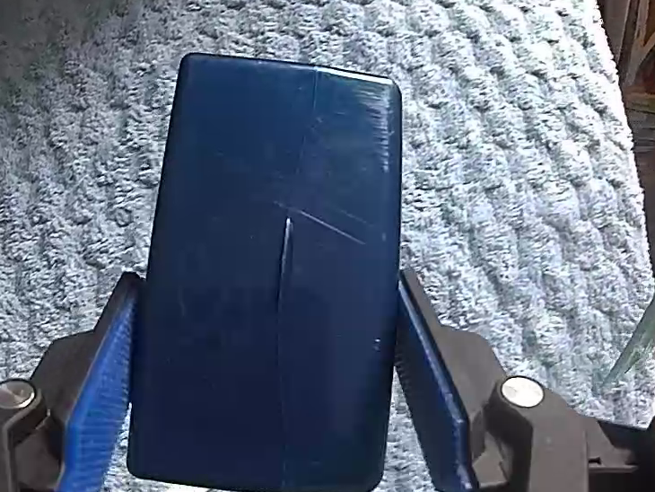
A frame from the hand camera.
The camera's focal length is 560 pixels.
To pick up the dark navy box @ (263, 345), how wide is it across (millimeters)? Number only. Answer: 50
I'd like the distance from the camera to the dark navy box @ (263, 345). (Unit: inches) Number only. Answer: 4.0
